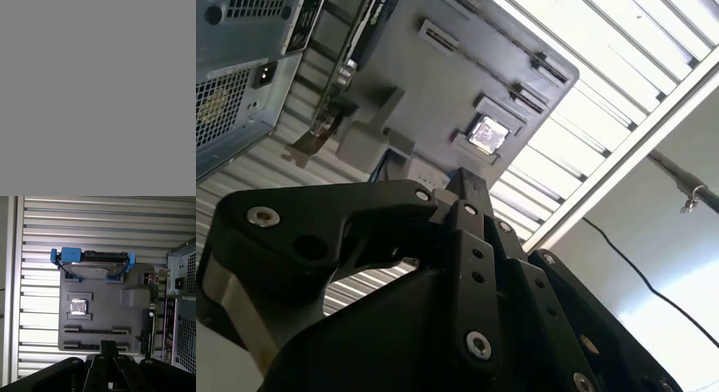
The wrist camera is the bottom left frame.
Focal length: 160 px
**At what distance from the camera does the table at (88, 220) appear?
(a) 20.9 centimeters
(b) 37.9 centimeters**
b

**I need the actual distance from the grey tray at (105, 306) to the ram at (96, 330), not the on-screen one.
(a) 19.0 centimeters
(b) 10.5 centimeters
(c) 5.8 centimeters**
c

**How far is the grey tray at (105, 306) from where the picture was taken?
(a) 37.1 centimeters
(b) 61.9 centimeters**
a

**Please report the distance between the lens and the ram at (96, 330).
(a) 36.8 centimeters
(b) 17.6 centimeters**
a

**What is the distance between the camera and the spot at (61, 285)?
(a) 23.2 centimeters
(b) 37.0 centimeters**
b

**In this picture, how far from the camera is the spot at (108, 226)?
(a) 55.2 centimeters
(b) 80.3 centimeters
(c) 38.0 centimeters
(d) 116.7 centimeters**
c

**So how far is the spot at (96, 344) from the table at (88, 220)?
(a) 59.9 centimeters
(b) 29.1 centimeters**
b

